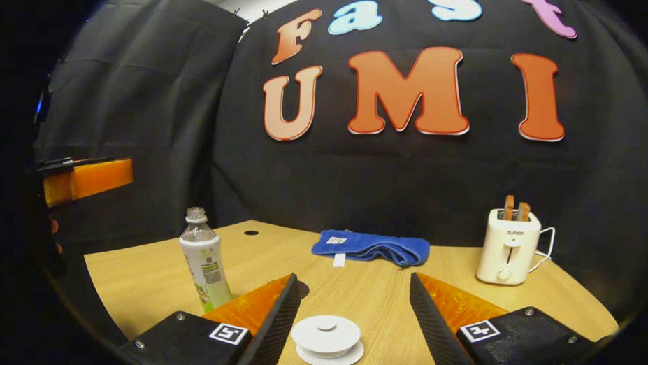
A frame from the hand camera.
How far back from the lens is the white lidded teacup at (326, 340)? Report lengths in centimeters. 17.6 cm
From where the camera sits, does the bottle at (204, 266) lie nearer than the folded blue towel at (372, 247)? yes
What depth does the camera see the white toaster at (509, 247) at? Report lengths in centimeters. 28.9 cm
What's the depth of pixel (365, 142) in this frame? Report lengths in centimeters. 65.4 cm
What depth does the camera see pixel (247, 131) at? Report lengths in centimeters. 96.1 cm
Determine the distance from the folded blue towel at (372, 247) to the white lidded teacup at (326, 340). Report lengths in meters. 0.402 m
